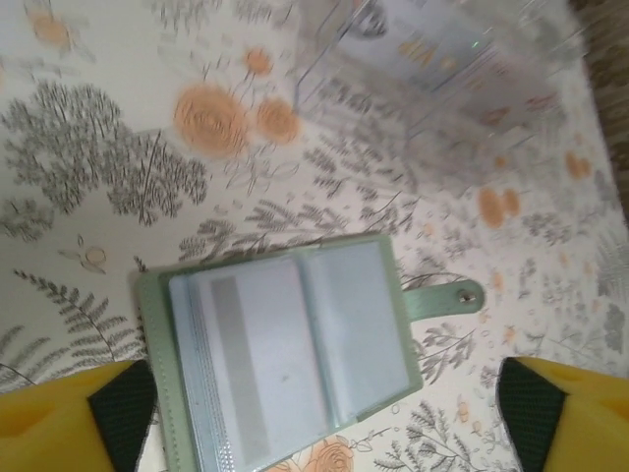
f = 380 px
the striped card at 240,363 depth from viewpoint: 0.180 m.
the card holder at 285,359 camera range: 0.193 m.
the spot at pixel 69,252 distance from viewpoint: 0.158 m.
the spot at pixel 256,245 distance to camera: 0.208 m.
shallower of the spot at pixel 68,338 and the spot at pixel 589,450: The spot at pixel 589,450.
the spot at pixel 369,432 range from camera: 0.226 m.
the spot at pixel 457,401 or the spot at pixel 12,257 nearer camera: The spot at pixel 12,257.
